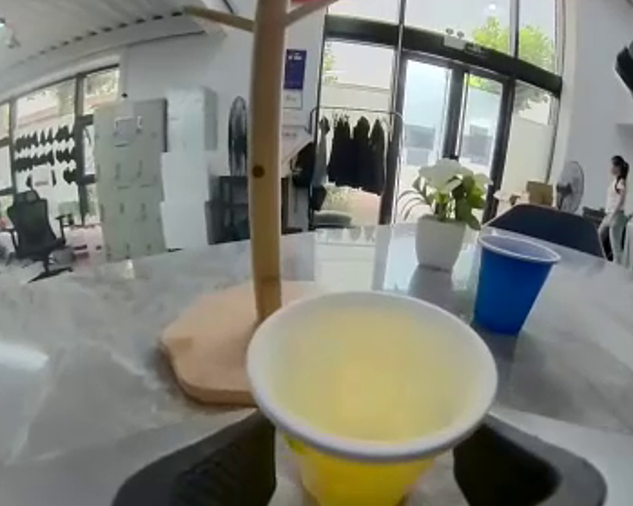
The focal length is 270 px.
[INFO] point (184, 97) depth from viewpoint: 2.65 meters
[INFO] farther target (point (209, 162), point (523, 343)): point (209, 162)
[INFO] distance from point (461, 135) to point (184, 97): 3.46 meters
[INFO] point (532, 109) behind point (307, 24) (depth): 0.43 meters
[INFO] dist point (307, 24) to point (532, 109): 3.41 meters
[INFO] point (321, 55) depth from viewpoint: 2.84 meters
